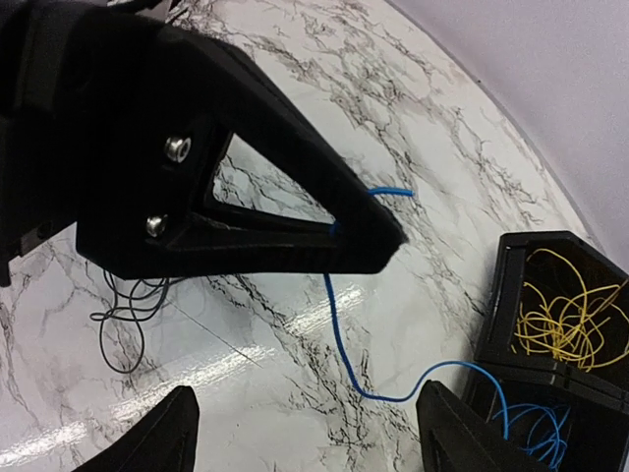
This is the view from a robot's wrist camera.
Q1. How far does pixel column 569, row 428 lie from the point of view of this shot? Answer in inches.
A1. 9.1in

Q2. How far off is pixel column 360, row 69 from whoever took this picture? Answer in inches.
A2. 14.7in

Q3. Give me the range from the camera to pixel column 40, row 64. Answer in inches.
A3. 1.5in

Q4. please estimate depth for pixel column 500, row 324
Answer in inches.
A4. 9.1in

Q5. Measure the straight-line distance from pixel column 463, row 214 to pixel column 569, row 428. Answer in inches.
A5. 10.1in

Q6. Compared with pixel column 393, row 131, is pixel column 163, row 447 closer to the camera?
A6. yes

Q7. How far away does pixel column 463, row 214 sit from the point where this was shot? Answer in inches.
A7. 12.2in

